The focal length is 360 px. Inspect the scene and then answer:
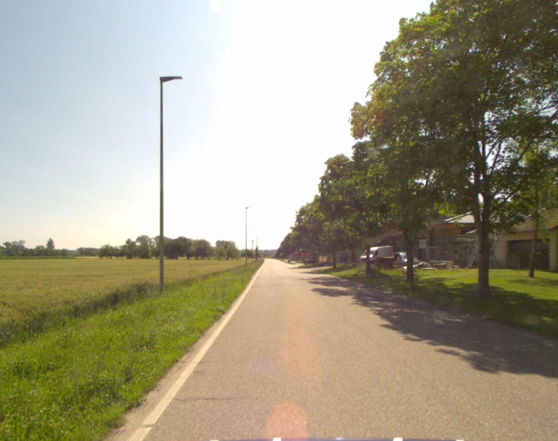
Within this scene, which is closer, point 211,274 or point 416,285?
point 416,285

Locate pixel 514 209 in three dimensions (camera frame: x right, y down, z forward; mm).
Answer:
(8066, -330, 12443)

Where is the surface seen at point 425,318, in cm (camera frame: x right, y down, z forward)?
(399, 268, 951)

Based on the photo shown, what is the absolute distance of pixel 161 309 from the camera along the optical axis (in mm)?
10344

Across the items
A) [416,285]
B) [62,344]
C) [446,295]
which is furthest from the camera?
[416,285]

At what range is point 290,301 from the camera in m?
13.0

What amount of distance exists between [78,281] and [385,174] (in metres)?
15.9

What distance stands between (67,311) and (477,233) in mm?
13092

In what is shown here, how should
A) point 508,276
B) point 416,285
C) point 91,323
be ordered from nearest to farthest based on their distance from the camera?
point 91,323 < point 416,285 < point 508,276

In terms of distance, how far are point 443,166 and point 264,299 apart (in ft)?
25.7

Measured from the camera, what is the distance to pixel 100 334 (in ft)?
21.8

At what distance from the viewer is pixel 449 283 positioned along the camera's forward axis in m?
19.3

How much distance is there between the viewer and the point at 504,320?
9.20 metres

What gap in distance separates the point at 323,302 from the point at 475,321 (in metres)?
4.89

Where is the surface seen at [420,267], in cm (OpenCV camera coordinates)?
(1220, 415, 3066)

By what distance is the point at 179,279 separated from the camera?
17660mm

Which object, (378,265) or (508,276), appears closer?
(508,276)

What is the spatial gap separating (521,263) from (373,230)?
1625cm

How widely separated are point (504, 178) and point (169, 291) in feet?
43.5

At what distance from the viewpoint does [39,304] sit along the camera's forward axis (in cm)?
876

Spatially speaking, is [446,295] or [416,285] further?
[416,285]

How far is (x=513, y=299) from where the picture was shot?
43.1ft

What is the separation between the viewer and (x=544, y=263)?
3234 centimetres
